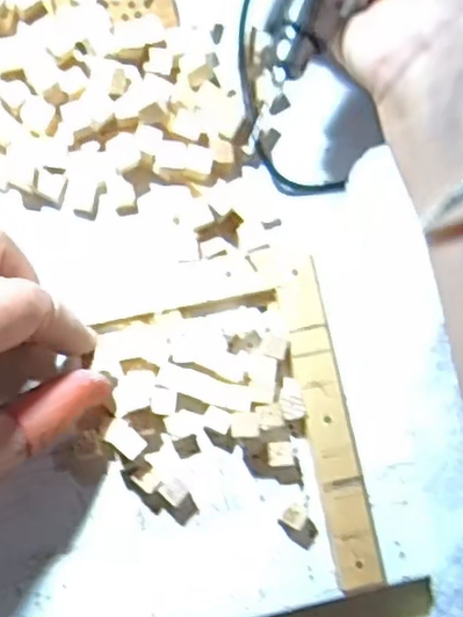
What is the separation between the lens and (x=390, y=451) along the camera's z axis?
31.9cm

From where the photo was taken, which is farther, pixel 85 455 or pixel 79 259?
pixel 79 259

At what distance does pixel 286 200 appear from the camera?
0.336m

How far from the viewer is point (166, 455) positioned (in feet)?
0.979

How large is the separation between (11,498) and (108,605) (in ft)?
0.205

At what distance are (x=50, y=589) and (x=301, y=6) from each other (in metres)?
0.247

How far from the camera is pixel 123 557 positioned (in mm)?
286

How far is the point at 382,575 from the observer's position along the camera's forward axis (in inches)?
11.82

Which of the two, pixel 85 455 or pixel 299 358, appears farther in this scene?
pixel 299 358

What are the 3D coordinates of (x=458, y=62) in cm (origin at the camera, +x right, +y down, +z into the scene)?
(7.3, -7.7, 25.3)

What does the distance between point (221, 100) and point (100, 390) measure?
0.139 m

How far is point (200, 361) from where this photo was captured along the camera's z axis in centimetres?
30.4

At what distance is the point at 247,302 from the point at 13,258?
0.103m

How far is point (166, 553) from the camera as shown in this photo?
0.290 metres

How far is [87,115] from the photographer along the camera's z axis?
311mm

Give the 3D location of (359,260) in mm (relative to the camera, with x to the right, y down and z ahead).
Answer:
(56, -19, 323)

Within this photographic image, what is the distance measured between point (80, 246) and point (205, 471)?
113 millimetres

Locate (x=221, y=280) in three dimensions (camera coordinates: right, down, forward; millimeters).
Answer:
(-5, -11, 315)

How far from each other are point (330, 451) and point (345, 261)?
85 mm

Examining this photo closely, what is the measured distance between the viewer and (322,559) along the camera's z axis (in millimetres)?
299
